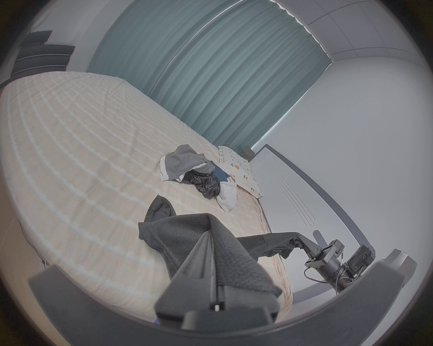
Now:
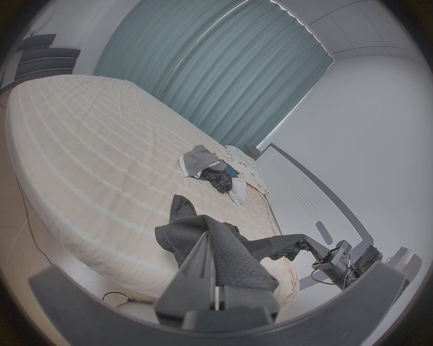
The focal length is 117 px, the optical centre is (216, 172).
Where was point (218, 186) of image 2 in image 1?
[204, 190]
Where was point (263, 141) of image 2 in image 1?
[258, 142]
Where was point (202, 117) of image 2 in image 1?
[195, 116]
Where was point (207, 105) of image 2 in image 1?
[200, 104]
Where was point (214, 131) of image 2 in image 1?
[207, 130]
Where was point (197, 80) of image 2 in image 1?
[190, 78]
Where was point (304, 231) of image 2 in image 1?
hidden
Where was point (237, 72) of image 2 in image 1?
[232, 70]
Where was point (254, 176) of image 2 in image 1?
[247, 179]
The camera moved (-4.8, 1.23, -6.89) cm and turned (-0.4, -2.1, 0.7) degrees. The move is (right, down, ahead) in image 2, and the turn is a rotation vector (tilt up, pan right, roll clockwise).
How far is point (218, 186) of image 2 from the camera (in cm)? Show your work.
In image 1: (204, 190)
Lens distortion: small
Corrected for the turn = (204, 190) rotated by (0.4, 2.1, -0.7) degrees = (209, 189)
Disparity in x = 209 - 218 = -9 px, too small to triangulate
Estimated depth ≈ 63.0 cm
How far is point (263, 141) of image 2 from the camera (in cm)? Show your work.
In image 1: (258, 142)
Lens distortion: small
Corrected for the turn = (258, 142) rotated by (0.4, 2.1, -0.7) degrees = (263, 140)
Disparity in y = 140 - 141 = -1 px, too small to triangulate
Estimated depth ≈ 173.7 cm
